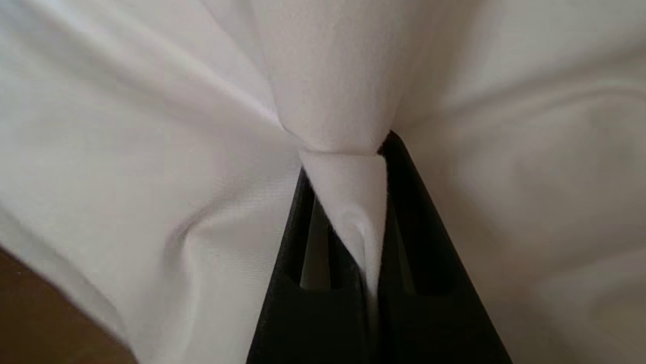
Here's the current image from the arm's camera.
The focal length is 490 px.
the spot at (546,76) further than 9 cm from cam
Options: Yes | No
Yes

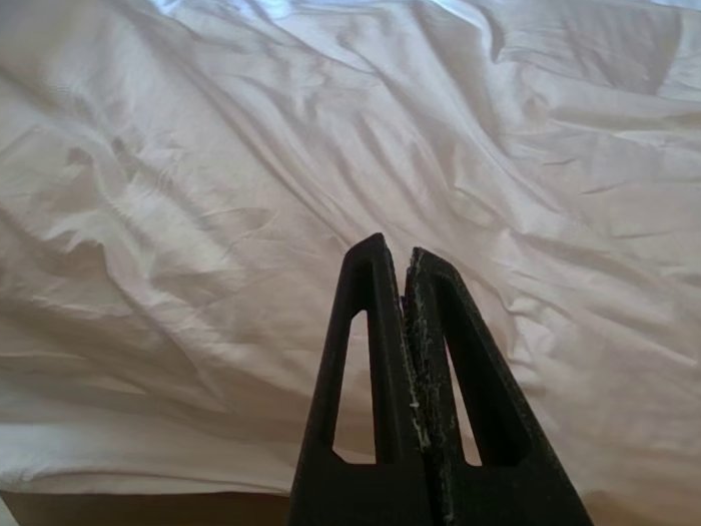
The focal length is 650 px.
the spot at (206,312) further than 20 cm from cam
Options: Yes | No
Yes

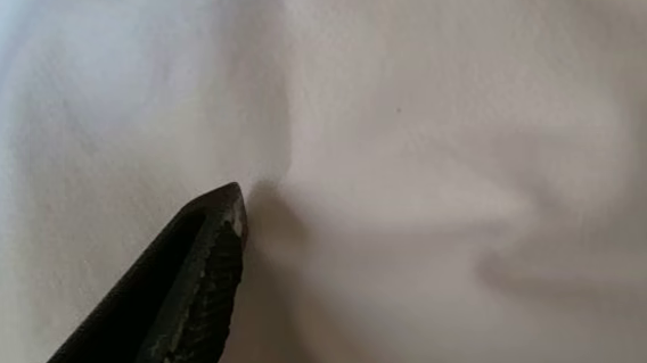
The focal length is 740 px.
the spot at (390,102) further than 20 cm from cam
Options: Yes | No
No

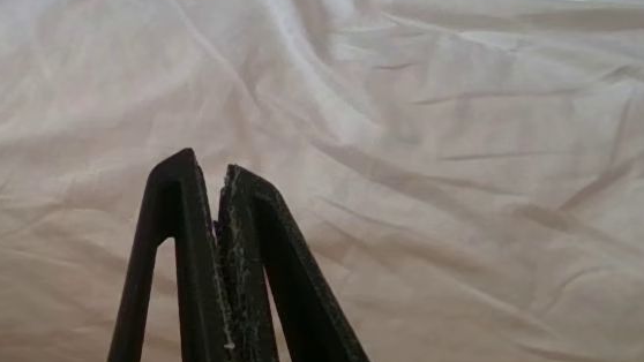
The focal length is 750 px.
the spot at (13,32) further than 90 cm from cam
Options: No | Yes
No

